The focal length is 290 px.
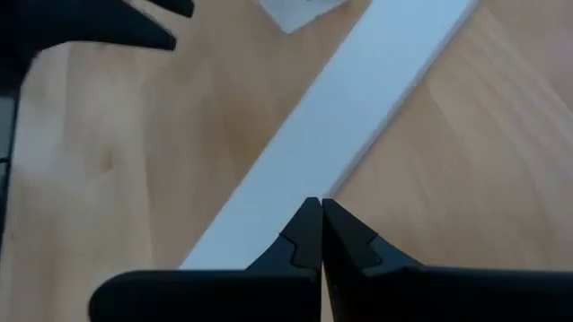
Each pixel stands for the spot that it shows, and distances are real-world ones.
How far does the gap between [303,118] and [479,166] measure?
102mm

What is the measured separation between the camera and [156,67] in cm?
29.0

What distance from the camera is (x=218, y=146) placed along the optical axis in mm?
223

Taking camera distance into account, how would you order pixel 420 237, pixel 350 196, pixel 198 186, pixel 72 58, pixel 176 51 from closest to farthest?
pixel 420 237
pixel 350 196
pixel 198 186
pixel 176 51
pixel 72 58

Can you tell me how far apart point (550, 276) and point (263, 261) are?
47mm

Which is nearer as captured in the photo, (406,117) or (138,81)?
(406,117)

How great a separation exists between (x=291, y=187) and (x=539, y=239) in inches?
4.81

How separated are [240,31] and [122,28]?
9.3 centimetres

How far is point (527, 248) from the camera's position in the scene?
0.121m

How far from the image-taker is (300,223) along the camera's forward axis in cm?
8.2

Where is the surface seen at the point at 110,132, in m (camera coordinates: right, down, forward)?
(-0.181, -0.030, 0.301)

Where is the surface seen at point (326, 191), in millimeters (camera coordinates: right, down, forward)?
(23, 18, 170)

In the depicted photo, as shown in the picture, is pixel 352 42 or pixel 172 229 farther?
pixel 172 229

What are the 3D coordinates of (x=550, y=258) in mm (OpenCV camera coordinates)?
(109, 40, 117)

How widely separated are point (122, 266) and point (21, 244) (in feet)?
0.627

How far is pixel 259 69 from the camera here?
22.2cm

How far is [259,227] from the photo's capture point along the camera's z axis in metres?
0.188

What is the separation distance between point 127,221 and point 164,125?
9.0 cm

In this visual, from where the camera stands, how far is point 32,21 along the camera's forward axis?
0.157 meters

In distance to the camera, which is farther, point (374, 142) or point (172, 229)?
point (172, 229)

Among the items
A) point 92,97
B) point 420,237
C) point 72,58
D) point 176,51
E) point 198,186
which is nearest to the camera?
point 420,237

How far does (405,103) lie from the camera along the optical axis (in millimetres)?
162

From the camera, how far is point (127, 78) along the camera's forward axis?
311 millimetres
